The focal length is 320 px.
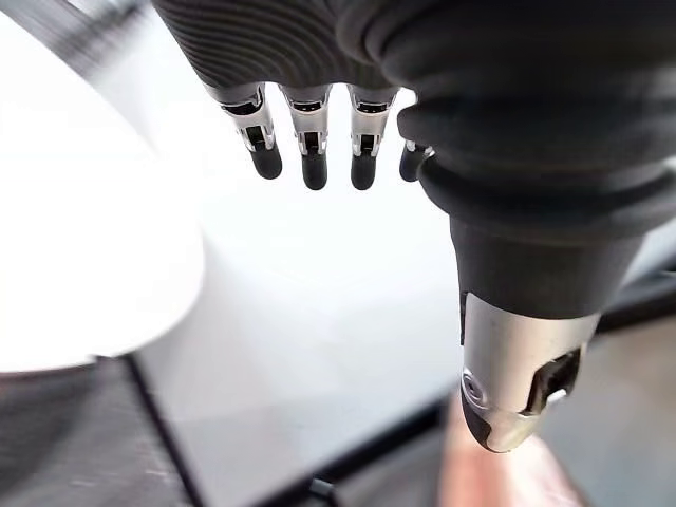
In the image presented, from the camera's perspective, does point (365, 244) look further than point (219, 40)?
Yes

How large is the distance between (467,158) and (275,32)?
0.171ft

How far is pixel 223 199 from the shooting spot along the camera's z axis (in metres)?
0.69

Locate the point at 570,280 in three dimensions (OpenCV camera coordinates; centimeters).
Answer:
(4.8, 0.4, 6.9)

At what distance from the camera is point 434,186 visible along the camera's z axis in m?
0.07

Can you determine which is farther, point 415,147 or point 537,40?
point 415,147

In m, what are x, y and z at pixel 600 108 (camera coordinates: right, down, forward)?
(0.036, -0.022, 0.046)

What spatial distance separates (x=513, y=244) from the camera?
69 millimetres

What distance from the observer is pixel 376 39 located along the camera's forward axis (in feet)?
0.20

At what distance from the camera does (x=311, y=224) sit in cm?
66.6

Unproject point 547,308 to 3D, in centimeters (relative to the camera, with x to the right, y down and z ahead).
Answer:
(4.6, 1.1, 7.4)

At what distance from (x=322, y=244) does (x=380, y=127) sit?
51.2 cm

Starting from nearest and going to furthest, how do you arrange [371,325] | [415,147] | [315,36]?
[315,36], [415,147], [371,325]

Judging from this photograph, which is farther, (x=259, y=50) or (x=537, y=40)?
(x=259, y=50)

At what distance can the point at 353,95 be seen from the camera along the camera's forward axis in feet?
0.44

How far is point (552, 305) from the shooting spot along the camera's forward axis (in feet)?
0.24

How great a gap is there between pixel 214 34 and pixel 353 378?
0.63 meters

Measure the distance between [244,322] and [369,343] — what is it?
26.1 cm

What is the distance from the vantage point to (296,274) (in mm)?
661

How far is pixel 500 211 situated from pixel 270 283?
63.3 cm

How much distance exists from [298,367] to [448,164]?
2.080 ft

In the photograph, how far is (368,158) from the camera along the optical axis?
179mm

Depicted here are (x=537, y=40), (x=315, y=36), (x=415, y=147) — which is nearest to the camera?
(x=537, y=40)
